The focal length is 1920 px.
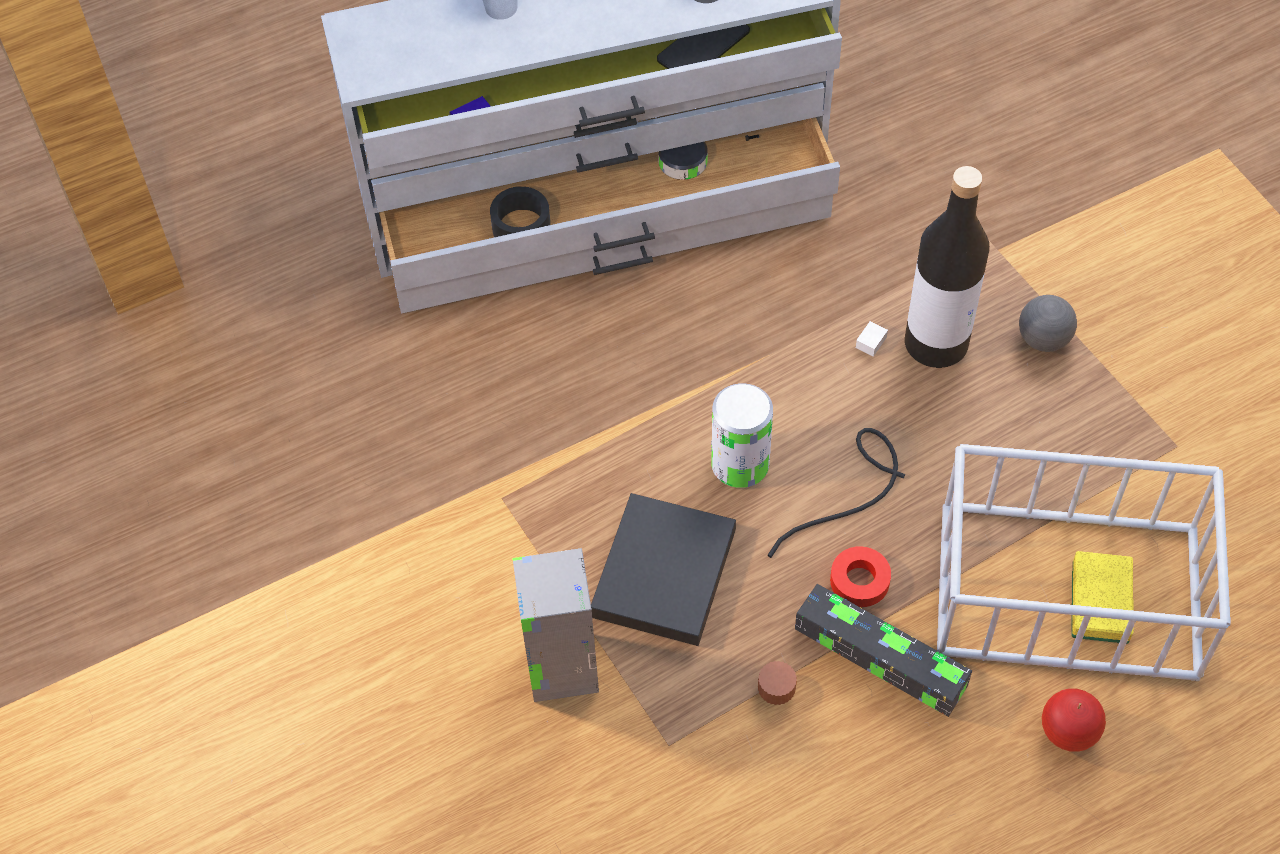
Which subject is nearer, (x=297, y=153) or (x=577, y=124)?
(x=577, y=124)

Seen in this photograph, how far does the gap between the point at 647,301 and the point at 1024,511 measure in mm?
1274

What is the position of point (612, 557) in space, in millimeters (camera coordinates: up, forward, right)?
(-143, 2104, -30)

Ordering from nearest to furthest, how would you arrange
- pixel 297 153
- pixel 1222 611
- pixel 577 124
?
pixel 1222 611, pixel 577 124, pixel 297 153

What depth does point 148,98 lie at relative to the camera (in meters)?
3.58

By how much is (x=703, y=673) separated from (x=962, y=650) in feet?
0.91

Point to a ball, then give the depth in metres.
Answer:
(1048,323), 2.218 metres

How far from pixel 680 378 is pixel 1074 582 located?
1.23m

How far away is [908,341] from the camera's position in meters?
2.26

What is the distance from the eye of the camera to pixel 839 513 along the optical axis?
7.058 ft

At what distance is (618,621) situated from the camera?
81.89 inches

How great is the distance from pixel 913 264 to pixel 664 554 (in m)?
1.38

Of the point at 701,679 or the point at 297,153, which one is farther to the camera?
the point at 297,153

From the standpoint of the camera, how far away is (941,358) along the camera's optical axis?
7.362ft

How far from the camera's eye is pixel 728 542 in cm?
211.2

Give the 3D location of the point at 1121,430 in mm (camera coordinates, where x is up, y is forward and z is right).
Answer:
(-4, 2208, 552)

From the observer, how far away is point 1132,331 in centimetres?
228.4

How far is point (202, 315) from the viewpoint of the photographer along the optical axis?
10.854 feet
